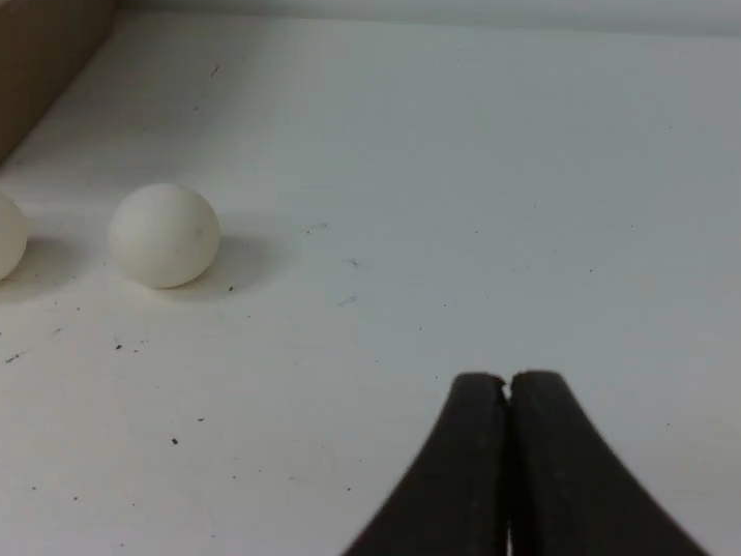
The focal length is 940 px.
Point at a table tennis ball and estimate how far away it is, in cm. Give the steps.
Pixel: (165, 233)
Opposite edges: (126, 273), (202, 197)
Span in the image = √((202 - 126)² + (273 - 197)²) = 107 px
Real span ≈ 4.0 cm
Distance = focal length × real span / span in the image = 940 × 4.0 / 107 = 35.1 cm
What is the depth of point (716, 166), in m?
0.458
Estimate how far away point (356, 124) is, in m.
0.477
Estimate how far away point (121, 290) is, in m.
0.367
